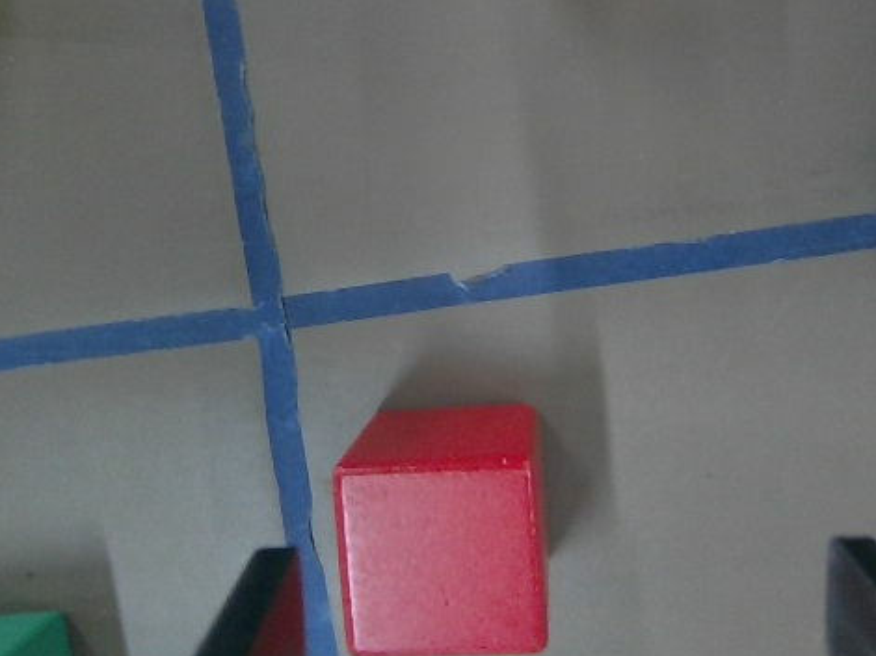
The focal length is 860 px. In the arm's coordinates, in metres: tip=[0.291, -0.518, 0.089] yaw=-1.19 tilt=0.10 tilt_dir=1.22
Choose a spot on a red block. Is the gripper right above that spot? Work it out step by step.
Red block: at (439, 500)
Spot straight below the gripper: (561, 440)
Gap right in the picture ≈ -0.029 m
Gap up in the picture ≈ -0.002 m
Picture right, in the arm's axes = (cos(yaw), sin(yaw)) = (cos(-1.19), sin(-1.19)) = (0.372, -0.928)
Picture up, in the arm's axes = (-sin(yaw), cos(yaw)) = (0.928, 0.372)
Move = gap right · picture right + gap up · picture up = -0.029 · (0.372, -0.928) + (-0.002) · (0.928, 0.372) = (-0.013, 0.026) m
New position = tip + move = (0.291, -0.518) + (-0.013, 0.026) = (0.278, -0.492) m
Distance to move = √((-0.013)² + 0.026²) = 0.029 m
Lined up (within 0.02 m)? 0.029 ≥ 0.02, so no
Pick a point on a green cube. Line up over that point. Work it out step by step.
Green cube: at (10, 653)
Spot straight below the gripper: (561, 440)
Gap right in the picture ≈ -0.157 m
Gap up in the picture ≈ -0.055 m
Picture right, in the arm's axes = (cos(yaw), sin(yaw)) = (cos(-1.19), sin(-1.19)) = (0.372, -0.928)
Picture up, in the arm's axes = (-sin(yaw), cos(yaw)) = (0.928, 0.372)
Move = gap right · picture right + gap up · picture up = -0.157 · (0.372, -0.928) + (-0.055) · (0.928, 0.372) = (-0.109, 0.125) m
New position = tip + move = (0.291, -0.518) + (-0.109, 0.125) = (0.182, -0.393) m
Distance to move = √((-0.109)² + 0.125²) = 0.166 m
Lined up before moving (within 0.02 m)? 0.166 ≥ 0.02, so no
